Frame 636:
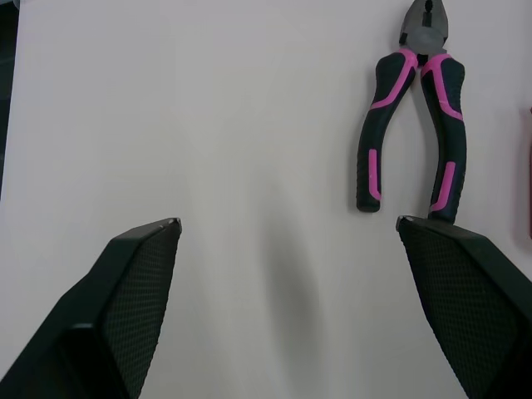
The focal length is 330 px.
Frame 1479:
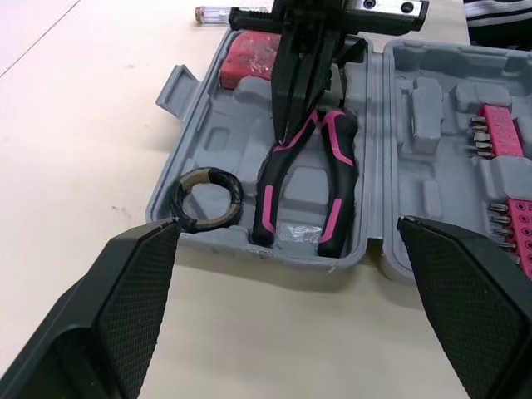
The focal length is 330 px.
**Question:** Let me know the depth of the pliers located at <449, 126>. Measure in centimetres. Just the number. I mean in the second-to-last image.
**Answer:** 17.0

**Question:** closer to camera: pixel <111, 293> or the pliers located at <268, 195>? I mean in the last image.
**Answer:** pixel <111, 293>

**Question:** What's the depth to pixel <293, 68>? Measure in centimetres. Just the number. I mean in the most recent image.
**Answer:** 19.1

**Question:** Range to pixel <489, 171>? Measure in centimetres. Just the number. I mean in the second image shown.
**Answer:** 19.0

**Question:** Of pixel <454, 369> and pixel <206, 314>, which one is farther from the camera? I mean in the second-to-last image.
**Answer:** pixel <206, 314>

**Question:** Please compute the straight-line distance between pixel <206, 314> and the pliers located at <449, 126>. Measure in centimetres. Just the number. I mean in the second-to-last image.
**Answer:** 16.4

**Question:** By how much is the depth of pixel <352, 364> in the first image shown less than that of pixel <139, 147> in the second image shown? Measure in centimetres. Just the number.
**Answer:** 8.1

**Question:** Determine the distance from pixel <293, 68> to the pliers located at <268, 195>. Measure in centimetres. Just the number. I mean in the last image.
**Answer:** 7.7

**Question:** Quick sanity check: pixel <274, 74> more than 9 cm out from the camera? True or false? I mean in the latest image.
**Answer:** true

